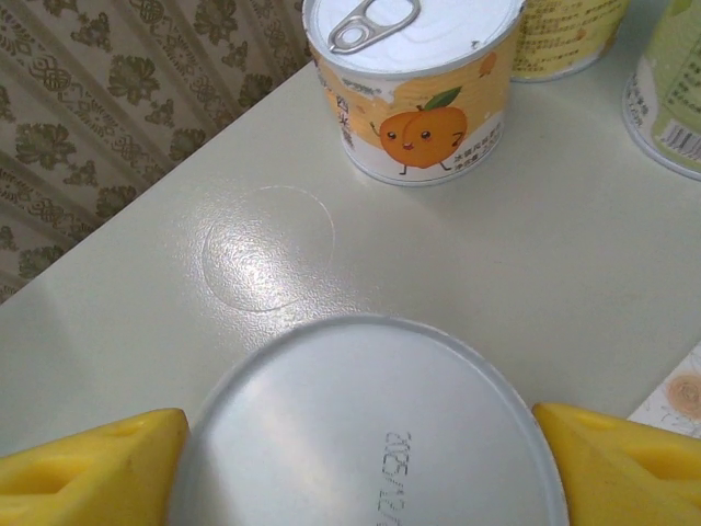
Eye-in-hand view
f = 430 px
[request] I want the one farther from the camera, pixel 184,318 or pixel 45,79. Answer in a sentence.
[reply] Pixel 45,79 is more distant.
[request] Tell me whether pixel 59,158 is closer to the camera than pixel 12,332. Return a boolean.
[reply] false
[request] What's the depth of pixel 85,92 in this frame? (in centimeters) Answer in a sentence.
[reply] It's about 53.5 cm away.
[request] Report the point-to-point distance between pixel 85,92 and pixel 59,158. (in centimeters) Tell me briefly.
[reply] Around 9.8 cm, point to point.
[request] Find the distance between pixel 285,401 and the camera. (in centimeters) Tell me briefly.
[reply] 8.8 cm, roughly.
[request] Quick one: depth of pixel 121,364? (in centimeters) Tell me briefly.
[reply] Estimated at 17.5 cm.
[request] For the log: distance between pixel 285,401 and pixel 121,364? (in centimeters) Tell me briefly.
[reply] approx 12.1 cm
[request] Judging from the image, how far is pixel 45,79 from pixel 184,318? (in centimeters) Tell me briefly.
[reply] ~49.4 cm
